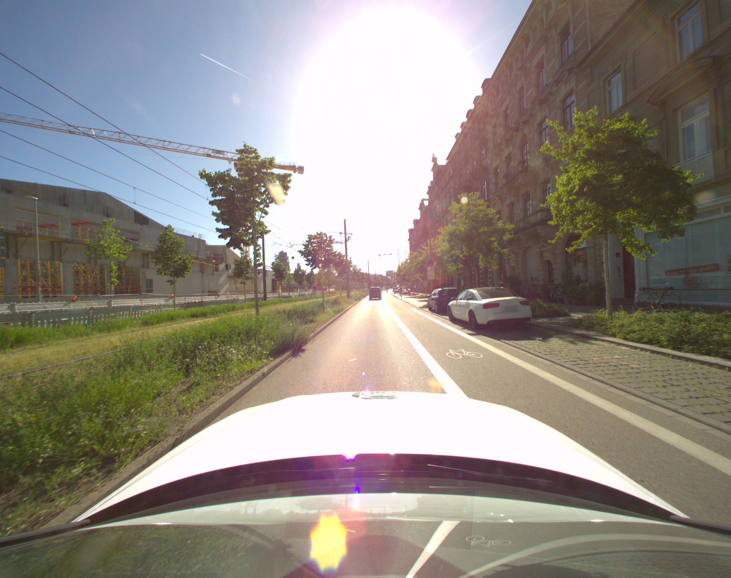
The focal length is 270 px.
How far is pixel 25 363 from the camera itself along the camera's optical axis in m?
6.69

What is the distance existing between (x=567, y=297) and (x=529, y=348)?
11.0 m

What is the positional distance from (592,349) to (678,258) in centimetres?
852

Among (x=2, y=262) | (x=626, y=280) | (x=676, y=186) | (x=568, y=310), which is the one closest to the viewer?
(x=676, y=186)

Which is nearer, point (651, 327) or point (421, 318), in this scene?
point (651, 327)

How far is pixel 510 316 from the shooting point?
892cm

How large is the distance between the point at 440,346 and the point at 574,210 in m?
5.76

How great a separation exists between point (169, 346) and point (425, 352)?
511 centimetres

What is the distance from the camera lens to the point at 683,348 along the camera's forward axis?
524 centimetres

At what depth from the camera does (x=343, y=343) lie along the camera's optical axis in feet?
25.6

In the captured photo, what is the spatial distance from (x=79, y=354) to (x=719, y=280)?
785 inches

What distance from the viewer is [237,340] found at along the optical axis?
586 cm

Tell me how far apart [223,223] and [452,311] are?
959 centimetres

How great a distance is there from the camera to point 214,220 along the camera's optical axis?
724 centimetres

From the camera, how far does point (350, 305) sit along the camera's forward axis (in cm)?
2416

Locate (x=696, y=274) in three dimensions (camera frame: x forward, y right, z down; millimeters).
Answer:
(9868, 11745, -450)

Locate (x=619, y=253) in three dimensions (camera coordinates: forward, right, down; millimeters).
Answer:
(13095, 11931, -1578)

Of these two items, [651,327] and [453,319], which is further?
[453,319]

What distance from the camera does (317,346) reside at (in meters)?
7.35

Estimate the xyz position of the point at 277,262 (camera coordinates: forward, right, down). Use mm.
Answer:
(37533, -12824, -3446)

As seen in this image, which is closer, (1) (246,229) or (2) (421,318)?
(1) (246,229)

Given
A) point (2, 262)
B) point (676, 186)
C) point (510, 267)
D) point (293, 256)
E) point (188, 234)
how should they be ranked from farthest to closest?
point (188, 234)
point (293, 256)
point (510, 267)
point (2, 262)
point (676, 186)

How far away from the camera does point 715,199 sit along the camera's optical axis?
8931mm
